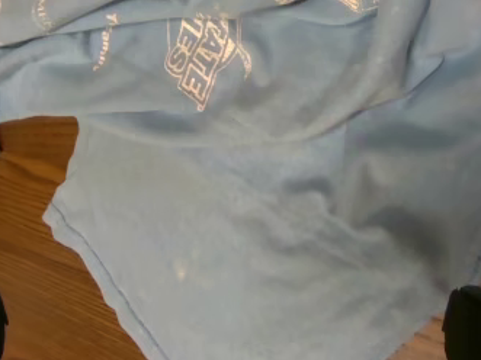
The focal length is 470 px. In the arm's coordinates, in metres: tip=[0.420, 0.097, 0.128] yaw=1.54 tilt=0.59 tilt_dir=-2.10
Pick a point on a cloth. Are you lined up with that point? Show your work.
Cloth: at (336, 51)
Spot straight below the gripper: (379, 175)
Error right in the picture: about -0.023 m
Error up in the picture: about 0.054 m
Picture right, in the arm's axes = (cos(yaw), sin(yaw)) = (cos(1.54), sin(1.54)) = (0.031, 1.000)
Picture up, in the arm's axes = (-sin(yaw), cos(yaw)) = (-1.000, 0.031)
Move = error right * picture right + error up * picture up = -0.023 * (0.031, 1.000) + 0.054 * (-1.000, 0.031) = (-0.055, -0.021) m
Target = tip + move = (0.420, 0.097) + (-0.055, -0.021) = (0.365, 0.076) m
Length of the move = sqrt((-0.055)^2 + (-0.021)^2) = 0.059 m
Lined up (within 0.02 m)? 0.059 >= 0.02, so no
